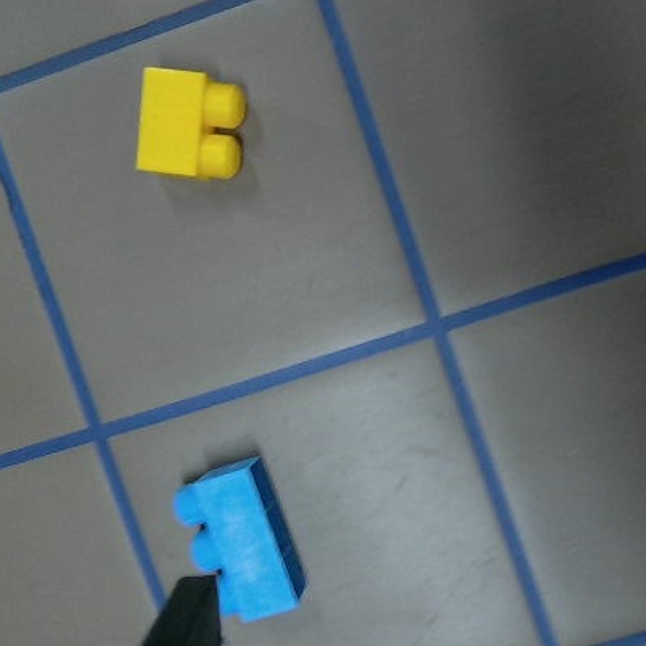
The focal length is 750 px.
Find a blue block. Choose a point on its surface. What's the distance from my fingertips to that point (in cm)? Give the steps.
Where the fingertips would meet: at (450, 588), depth ≈ 16.0 cm
Blue block: at (245, 542), depth ≈ 46.7 cm
Ahead = object depth − fingertip depth = 46.7 − 16.0 = 30.7 cm
Right of the fingertips ≈ -10.5 cm
Down from the fingertips ≈ 8.1 cm
Straight-line distance = √(ahead² + right² + down²) = √(30.7² + (-10.5)² + 8.1²) = 33.4 cm
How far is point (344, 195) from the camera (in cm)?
47.9
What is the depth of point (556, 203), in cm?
47.1
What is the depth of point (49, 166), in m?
0.491
